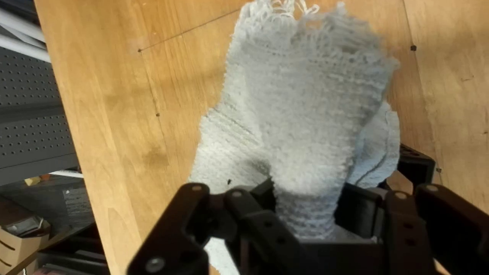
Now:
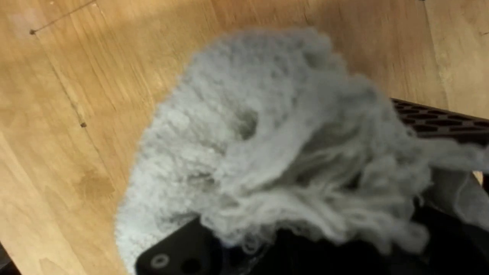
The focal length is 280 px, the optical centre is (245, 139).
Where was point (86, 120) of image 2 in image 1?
[160, 112]
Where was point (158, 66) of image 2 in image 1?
[214, 80]
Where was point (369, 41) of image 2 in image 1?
hidden
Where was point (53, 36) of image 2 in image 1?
[151, 54]
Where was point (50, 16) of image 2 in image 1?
[152, 41]
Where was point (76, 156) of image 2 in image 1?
[149, 136]
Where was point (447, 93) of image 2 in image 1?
[432, 124]
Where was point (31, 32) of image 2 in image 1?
[138, 50]
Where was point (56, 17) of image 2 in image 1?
[156, 42]
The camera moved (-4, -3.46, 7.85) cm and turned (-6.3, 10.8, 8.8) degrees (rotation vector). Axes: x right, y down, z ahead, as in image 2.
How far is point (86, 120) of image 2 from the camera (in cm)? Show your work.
Same point in image 1: (160, 112)
Lens distortion: small
Corrected for the turn = (160, 112) rotated by (6.3, -10.8, -8.8) degrees = (90, 96)
Shift in y = 96 - 120 = -24 px
Pixels from centre = 96 - 139 = -43 px
Depth = (focal length * move down - pixels from centre * move ahead) / shift = (280 * (-3.46) - (-43) * 7.85) / (-24) = (-968.8 - (-337.55)) / (-24) = -631.25 / (-24) = 26.3 cm
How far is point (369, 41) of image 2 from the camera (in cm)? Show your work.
Same point in image 1: hidden, so can't triangulate
Depth by eye ~ 22.5 cm
